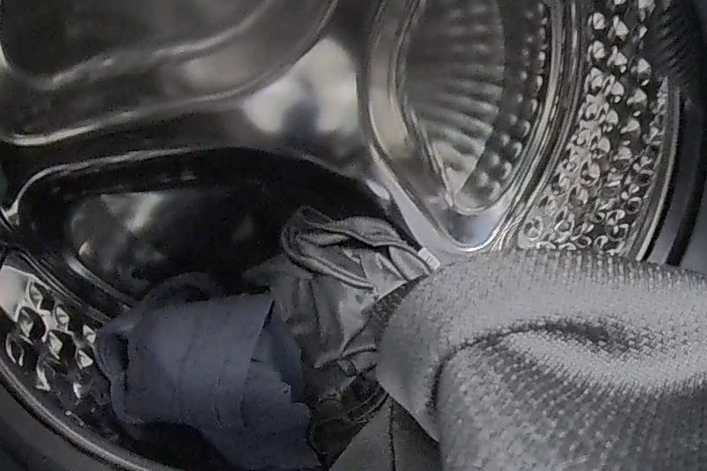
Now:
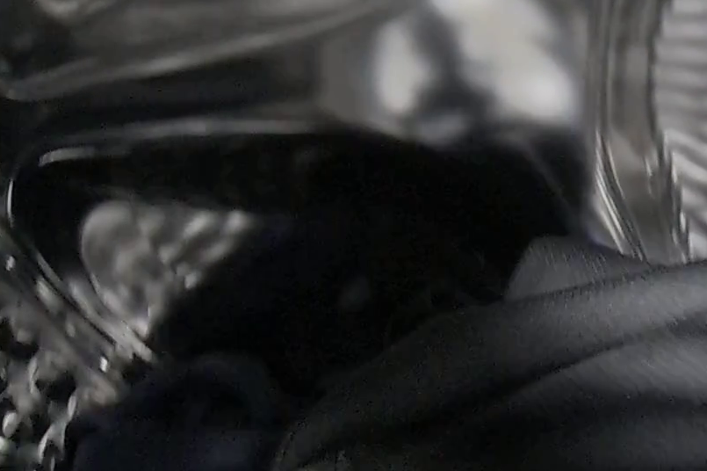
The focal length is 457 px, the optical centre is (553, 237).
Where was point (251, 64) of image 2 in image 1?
[182, 116]
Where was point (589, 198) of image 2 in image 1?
[368, 159]
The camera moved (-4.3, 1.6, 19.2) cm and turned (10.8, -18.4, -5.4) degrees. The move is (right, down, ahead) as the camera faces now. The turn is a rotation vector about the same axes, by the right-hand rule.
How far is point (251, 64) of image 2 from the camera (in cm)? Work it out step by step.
Match in image 1: (182, 116)
Lens distortion: too large to triangulate
Estimated depth ≈ 14.0 cm
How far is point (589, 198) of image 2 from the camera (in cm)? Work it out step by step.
Match in image 1: (368, 159)
Lens distortion: too large to triangulate
Estimated depth ≈ 20.1 cm
